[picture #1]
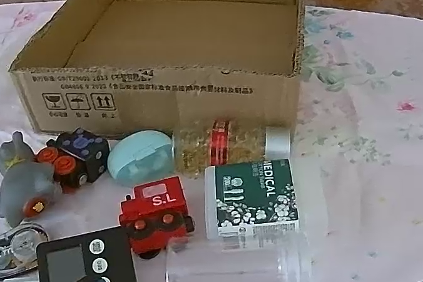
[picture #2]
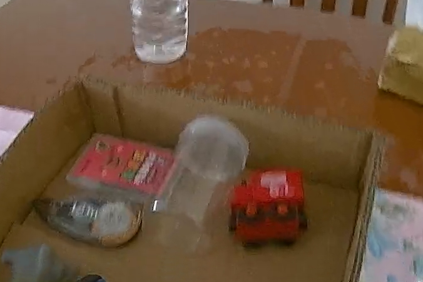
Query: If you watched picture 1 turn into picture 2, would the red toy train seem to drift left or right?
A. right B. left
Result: A
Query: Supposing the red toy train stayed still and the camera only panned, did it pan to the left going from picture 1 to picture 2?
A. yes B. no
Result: A
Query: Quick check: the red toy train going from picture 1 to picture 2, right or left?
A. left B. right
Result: B
